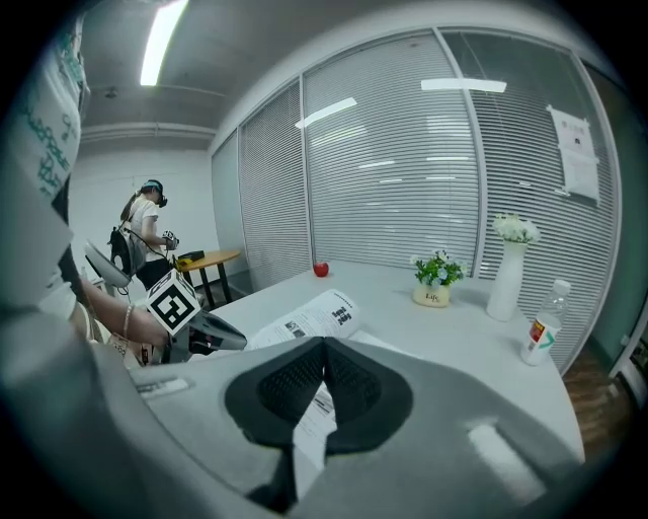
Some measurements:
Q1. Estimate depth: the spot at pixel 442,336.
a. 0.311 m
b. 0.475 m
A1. a. 0.311 m

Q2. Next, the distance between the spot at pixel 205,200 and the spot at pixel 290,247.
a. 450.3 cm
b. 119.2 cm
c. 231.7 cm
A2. c. 231.7 cm

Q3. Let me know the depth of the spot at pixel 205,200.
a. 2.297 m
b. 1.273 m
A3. a. 2.297 m

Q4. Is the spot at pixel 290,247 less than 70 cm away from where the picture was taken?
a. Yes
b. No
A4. b. No

